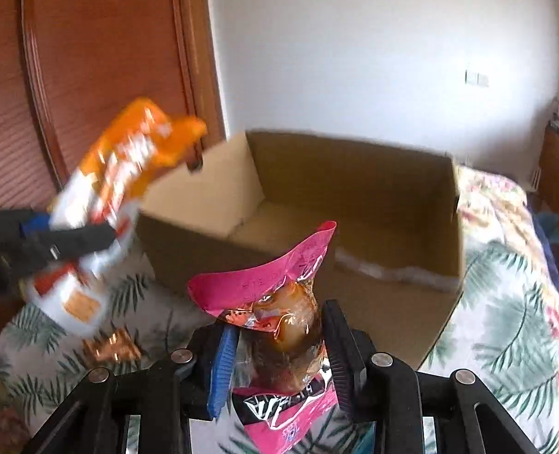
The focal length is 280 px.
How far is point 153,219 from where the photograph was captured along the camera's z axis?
23.3 centimetres

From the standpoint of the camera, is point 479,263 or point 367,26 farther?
point 367,26

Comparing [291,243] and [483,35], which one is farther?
[483,35]

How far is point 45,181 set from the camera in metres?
0.666

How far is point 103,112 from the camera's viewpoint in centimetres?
78.8

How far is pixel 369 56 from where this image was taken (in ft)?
5.122

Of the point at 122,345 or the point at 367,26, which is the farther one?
the point at 367,26

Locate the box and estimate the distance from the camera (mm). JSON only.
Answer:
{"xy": [380, 302], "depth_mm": 163}

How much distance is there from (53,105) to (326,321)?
958 mm

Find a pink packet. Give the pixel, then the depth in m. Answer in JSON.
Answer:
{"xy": [284, 316], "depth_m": 0.094}

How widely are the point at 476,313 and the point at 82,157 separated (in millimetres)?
1056

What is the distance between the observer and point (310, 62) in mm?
1747

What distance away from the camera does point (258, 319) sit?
0.307 feet

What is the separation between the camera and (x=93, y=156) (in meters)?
0.154

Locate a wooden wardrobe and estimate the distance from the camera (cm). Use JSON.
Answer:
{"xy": [81, 39], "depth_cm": 60.1}

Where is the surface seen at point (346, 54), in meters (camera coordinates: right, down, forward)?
(0.448, -1.156, 1.613)

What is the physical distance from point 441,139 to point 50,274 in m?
2.081

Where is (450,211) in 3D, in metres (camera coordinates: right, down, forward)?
(0.159, -0.015, 0.229)

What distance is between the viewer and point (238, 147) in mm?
409

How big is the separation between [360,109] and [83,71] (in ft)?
5.554
